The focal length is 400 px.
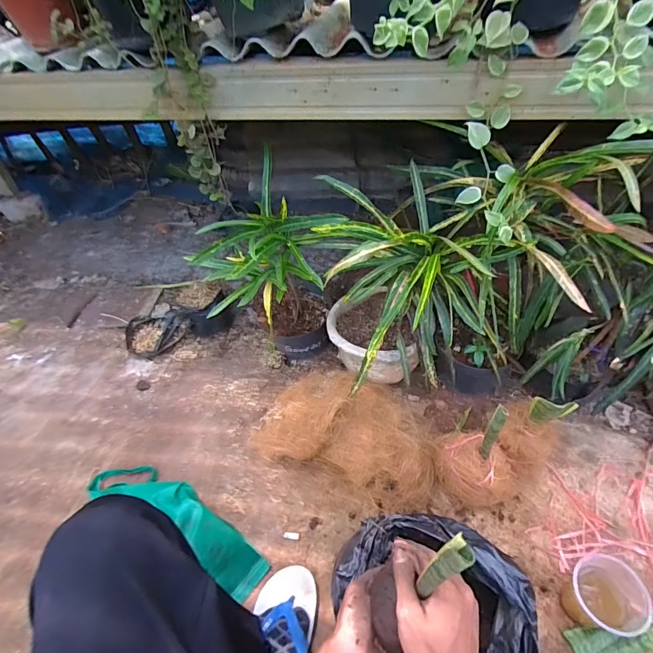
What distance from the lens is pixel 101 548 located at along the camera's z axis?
335 millimetres

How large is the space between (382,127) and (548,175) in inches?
28.62

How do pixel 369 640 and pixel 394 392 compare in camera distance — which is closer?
pixel 369 640

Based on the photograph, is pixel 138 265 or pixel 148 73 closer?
pixel 148 73

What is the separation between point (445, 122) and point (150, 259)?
3.334 feet

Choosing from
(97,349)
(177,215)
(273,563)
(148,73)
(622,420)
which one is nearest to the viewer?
(148,73)

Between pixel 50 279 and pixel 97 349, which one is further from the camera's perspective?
pixel 50 279

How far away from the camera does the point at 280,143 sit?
1228 mm

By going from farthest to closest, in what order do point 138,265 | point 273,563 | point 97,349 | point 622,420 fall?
point 138,265 > point 97,349 > point 622,420 > point 273,563

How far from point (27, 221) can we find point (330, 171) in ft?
3.987

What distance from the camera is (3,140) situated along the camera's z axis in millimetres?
1671

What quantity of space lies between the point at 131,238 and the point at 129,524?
4.048 feet

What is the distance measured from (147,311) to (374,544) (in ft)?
2.785

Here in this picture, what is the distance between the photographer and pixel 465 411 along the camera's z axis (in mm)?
827

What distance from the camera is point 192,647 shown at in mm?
346

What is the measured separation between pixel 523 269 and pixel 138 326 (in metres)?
0.918

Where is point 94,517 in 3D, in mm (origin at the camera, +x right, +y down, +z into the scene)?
(-213, 175, 363)

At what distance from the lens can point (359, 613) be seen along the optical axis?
42.3 centimetres

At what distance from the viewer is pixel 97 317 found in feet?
3.689

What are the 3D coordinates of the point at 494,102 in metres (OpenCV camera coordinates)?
(0.242, -0.322, 0.568)

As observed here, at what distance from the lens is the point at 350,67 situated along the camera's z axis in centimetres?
58.8

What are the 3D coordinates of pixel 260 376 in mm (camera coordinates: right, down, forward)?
(-156, 119, 941)

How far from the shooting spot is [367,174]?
1.282m
